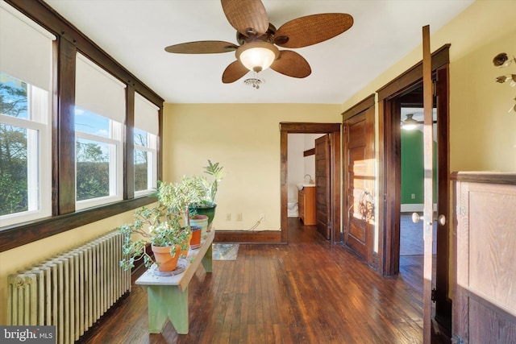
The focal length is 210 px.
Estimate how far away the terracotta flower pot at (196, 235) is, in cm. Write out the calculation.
Edges: (196, 225), (194, 248)
Real span ≈ 21.4 cm
Apparent span = √((196 − 194)² + (248 − 225)²) = 23 px
Depth = focal length × real span / apparent span = 210 × 21.4 / 23 = 195.4 cm
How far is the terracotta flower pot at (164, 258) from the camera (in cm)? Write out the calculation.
Edges: (151, 249), (180, 249)
Real span ≈ 21.4 cm
Apparent span = 180 − 151 = 29 px
Depth = focal length × real span / apparent span = 210 × 21.4 / 29 = 155.0 cm
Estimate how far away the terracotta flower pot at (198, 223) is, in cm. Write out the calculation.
Edges: (202, 214), (202, 237)
Real span ≈ 23.0 cm
Apparent span = 237 − 214 = 23 px
Depth = focal length × real span / apparent span = 210 × 23.0 / 23 = 210.0 cm
